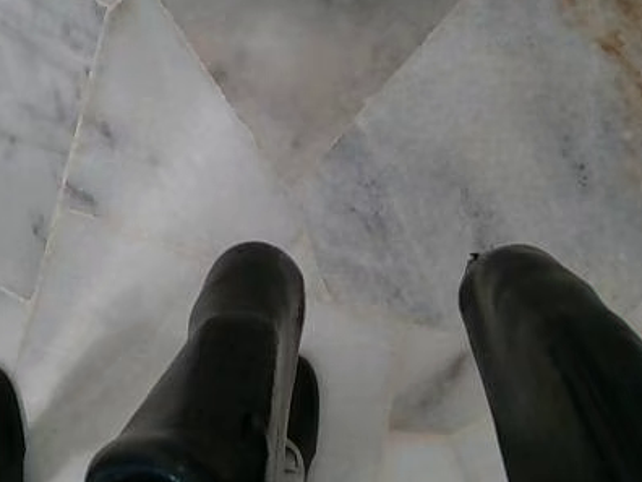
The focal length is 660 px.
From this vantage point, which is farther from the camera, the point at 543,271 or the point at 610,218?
the point at 610,218

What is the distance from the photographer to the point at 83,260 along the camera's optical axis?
64.8 cm

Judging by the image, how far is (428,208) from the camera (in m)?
0.647

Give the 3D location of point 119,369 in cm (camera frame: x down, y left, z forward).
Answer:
(12.8, 20.2, 64.2)

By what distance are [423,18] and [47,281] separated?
463 millimetres

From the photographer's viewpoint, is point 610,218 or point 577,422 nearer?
point 577,422

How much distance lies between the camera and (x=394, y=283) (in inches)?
25.30

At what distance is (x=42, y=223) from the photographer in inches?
25.61

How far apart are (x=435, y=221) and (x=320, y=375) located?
187 mm

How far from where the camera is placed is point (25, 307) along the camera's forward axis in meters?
0.647

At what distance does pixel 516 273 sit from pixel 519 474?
0.088ft

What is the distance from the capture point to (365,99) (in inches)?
25.65

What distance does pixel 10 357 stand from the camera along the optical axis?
0.645 m

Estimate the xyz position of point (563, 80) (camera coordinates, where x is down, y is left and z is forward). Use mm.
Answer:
(-159, -237, 655)

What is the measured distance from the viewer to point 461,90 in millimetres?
653

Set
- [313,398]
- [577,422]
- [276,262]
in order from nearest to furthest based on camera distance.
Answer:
[577,422]
[276,262]
[313,398]

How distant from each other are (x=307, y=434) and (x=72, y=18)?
48.4cm

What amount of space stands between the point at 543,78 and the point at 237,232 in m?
0.339

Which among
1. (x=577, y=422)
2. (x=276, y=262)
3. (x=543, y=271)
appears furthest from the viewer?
(x=276, y=262)

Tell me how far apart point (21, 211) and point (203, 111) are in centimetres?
21.4

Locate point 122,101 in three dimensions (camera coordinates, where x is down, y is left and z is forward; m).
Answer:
(-0.143, 0.205, 0.654)

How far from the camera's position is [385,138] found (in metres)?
0.650

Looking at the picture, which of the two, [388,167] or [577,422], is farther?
[388,167]
